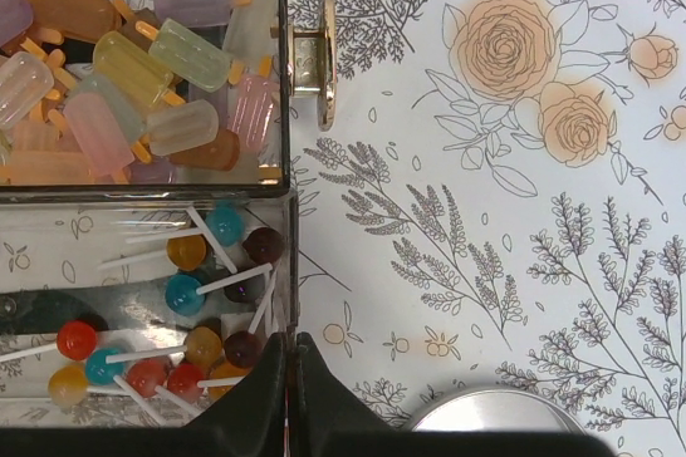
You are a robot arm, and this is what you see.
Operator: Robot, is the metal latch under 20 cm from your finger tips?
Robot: Yes.
